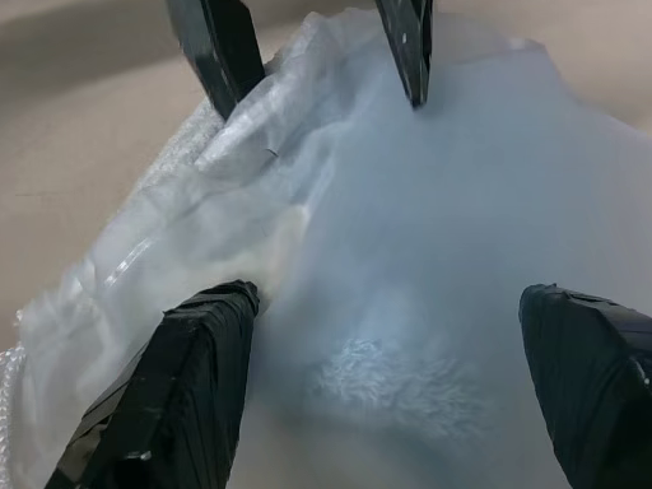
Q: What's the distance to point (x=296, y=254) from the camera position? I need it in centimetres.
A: 11.3 cm
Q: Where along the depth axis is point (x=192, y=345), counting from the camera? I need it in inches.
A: 2.8 in
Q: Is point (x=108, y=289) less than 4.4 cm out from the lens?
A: No
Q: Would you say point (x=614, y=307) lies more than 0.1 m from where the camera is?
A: No
